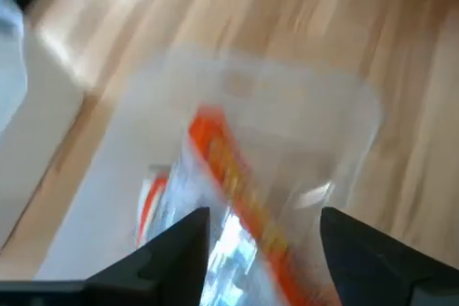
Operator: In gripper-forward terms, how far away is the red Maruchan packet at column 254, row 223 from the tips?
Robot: 0.6 inches
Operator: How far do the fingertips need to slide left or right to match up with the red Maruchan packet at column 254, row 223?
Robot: left 0.2 inches
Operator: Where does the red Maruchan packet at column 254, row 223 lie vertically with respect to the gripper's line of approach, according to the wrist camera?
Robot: down 0.4 inches
